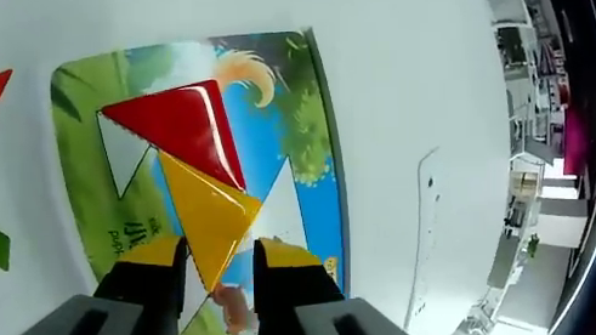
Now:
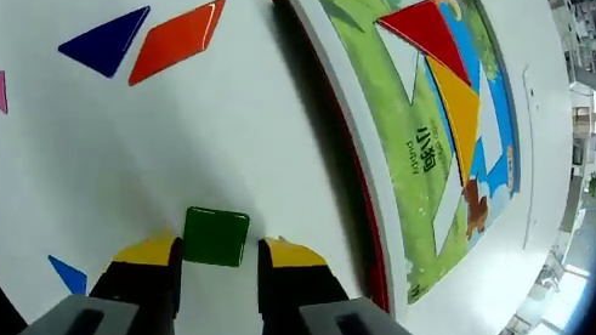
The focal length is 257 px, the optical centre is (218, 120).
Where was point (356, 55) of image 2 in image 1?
[65, 143]
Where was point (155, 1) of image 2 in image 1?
out of view
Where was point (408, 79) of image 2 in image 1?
[123, 173]
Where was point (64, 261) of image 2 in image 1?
out of view
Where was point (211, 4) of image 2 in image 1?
[3, 73]
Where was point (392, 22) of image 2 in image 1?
[124, 112]
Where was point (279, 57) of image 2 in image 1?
[34, 127]
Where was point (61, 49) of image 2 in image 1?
out of view
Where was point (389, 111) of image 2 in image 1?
[89, 198]
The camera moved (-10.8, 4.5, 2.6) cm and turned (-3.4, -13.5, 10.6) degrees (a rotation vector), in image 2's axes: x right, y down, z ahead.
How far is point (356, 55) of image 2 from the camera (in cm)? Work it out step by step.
In image 1: (65, 143)
Lens distortion: too large to triangulate
Depth by eye ≈ 10.2 cm
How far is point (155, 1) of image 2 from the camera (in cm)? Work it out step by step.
In image 1: out of view, so can't triangulate
Depth by eye ≈ 12.4 cm
